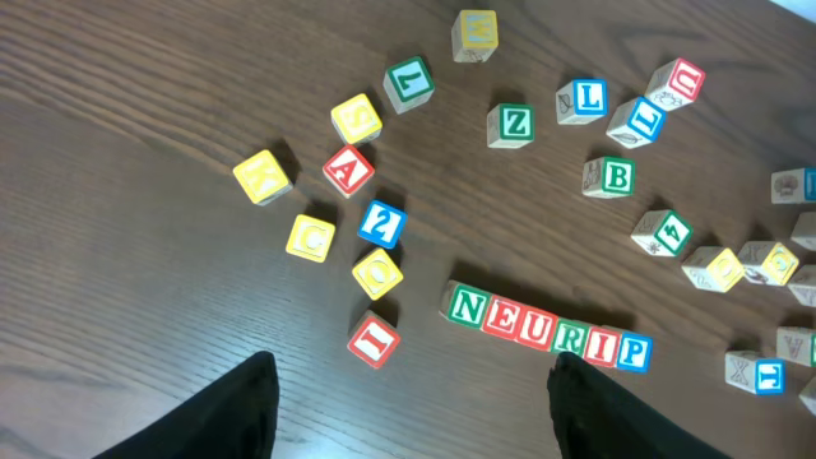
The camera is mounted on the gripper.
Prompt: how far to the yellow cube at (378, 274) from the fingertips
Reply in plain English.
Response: About 223 mm straight-line.

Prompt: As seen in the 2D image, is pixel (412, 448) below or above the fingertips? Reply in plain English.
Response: In the 2D image, pixel (412, 448) is below the fingertips.

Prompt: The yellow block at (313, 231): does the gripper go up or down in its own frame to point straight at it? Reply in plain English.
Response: Shift down.

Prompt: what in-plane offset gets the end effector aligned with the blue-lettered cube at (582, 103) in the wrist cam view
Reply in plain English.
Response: Approximately 143 mm right and 15 mm up.

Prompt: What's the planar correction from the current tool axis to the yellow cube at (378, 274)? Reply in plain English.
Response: You'd move 25 mm left and 98 mm down.

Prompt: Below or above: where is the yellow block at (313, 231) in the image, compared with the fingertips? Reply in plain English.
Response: The yellow block at (313, 231) appears above the fingertips in the image.

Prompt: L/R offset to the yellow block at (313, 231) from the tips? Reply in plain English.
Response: Should be 73 mm left.

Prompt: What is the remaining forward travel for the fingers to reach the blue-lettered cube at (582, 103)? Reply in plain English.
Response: It's 286 mm.

